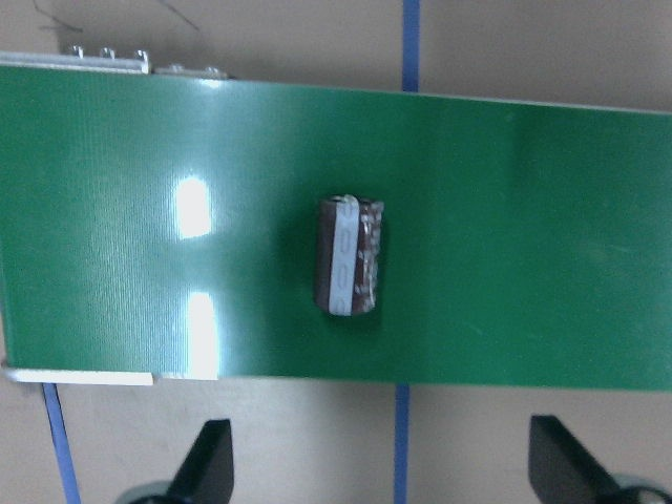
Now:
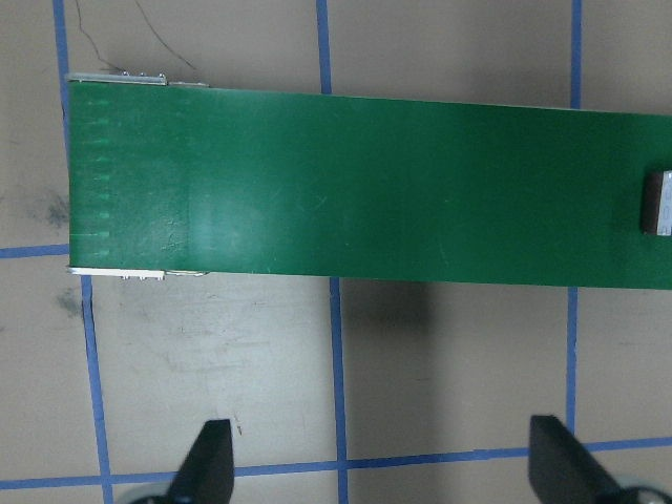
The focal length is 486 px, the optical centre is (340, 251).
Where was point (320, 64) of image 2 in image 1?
[403, 28]
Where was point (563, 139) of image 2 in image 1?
out of view
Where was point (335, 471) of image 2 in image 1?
out of view
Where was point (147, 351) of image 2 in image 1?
[137, 445]
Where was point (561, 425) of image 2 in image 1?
on the gripper
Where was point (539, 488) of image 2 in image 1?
on the gripper
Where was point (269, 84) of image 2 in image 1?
[319, 59]
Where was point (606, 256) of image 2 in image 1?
out of view
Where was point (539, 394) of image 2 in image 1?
out of view
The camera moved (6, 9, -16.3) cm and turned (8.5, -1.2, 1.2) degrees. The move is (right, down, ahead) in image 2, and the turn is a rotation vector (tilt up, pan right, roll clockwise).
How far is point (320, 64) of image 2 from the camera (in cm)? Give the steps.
Same point in image 1: (403, 28)
Lens distortion: small
Without the rotation = (403, 28) rotated by (-8.5, 1.2, -1.2) degrees = (406, 109)
Parallax in x = 406 - 320 = 86 px
Pixels from centre = 406 - 340 = 66 px
Depth = (focal length × move right - pixels from centre × move ahead) / parallax = (486 × 6 - 66 × (-16.3)) / 86 = (2916 - (-1075.8)) / 86 = 3991.8 / 86 = 46.4 cm
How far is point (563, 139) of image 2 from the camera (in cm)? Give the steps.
Same point in image 1: out of view, so can't triangulate
Depth ≈ 41.3 cm
